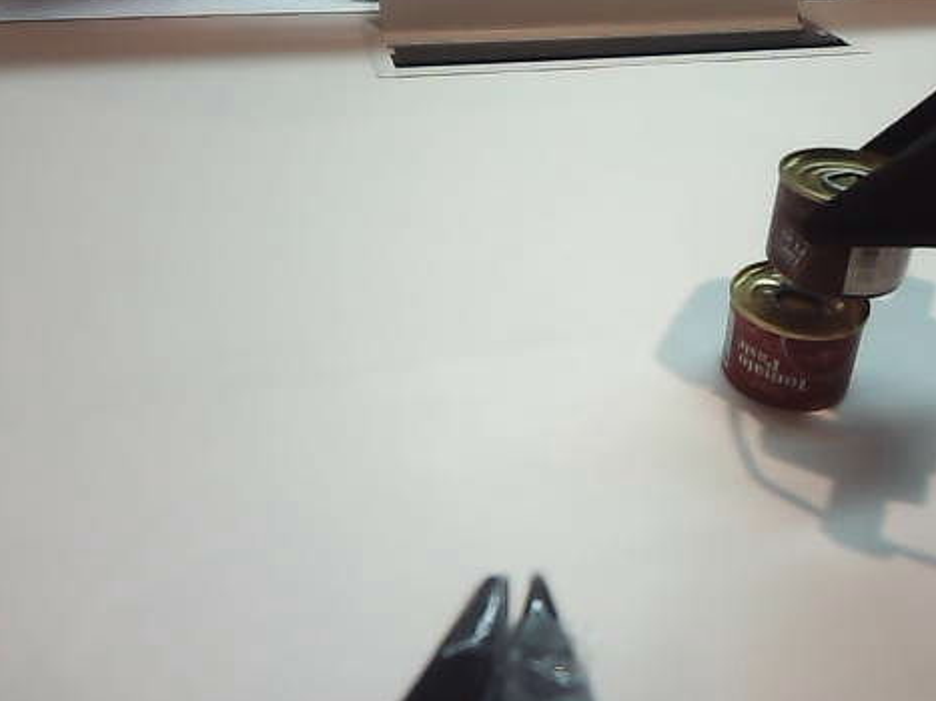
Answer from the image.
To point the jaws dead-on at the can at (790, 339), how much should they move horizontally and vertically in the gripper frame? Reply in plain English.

The gripper should go 3 inches to the right and 5 inches down.

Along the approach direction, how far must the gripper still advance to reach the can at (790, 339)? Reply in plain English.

9 inches from the fingertips.

